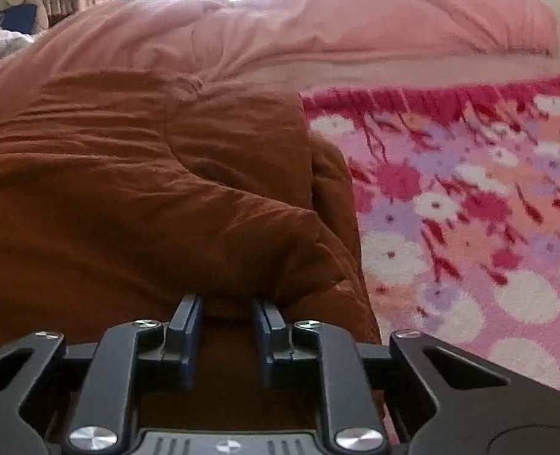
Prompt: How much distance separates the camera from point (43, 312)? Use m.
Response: 0.15

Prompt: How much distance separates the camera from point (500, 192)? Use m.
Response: 0.34

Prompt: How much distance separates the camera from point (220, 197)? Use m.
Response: 0.17

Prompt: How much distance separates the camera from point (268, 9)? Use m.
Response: 0.87

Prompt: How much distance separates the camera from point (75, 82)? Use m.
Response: 0.31

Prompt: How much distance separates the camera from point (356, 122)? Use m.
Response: 0.47

